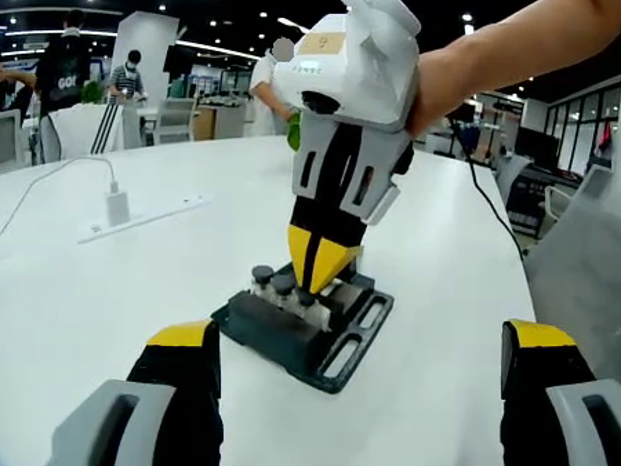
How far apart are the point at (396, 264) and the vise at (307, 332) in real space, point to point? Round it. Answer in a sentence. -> The distance of the point at (396, 264) from the vise at (307, 332) is about 24 centimeters.
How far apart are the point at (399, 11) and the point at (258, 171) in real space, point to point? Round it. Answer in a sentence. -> The distance of the point at (399, 11) from the point at (258, 171) is about 74 centimeters.
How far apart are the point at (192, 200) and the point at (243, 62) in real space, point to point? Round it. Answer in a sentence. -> The distance of the point at (192, 200) from the point at (243, 62) is about 644 centimeters.
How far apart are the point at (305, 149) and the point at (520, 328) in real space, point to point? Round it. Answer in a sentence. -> The distance of the point at (305, 149) from the point at (520, 328) is about 18 centimeters.
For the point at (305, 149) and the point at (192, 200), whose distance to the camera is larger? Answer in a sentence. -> Looking at the point at (305, 149) and the point at (192, 200), the one further back is the point at (192, 200).
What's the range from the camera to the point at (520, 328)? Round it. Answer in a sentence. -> From the look of it, the point at (520, 328) is 9 centimeters from the camera.
